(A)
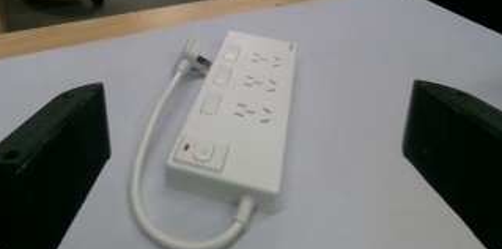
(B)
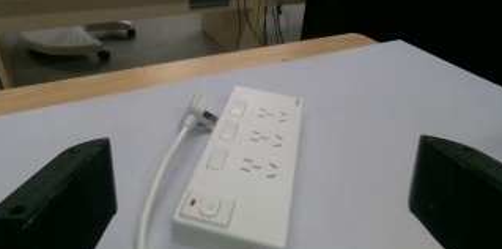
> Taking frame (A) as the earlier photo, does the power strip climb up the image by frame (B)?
No
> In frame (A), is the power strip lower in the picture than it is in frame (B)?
No
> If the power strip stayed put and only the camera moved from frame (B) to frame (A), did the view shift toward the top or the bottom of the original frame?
The bottom
